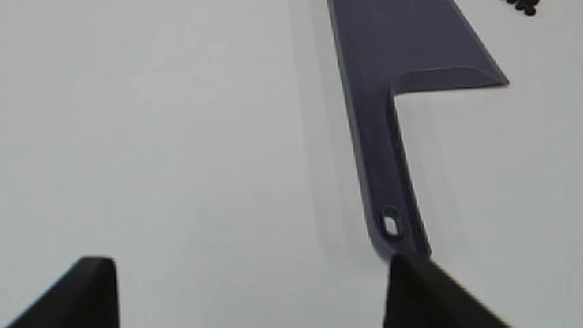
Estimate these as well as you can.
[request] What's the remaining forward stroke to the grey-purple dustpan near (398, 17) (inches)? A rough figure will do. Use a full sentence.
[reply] In the gripper's forward direction, the gap from the tips to the grey-purple dustpan near (398, 17) measures 16 inches.
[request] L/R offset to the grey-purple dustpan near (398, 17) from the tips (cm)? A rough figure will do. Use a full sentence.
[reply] The left/right gap between the gripper fingers and the grey-purple dustpan near (398, 17) measures 12 centimetres right.
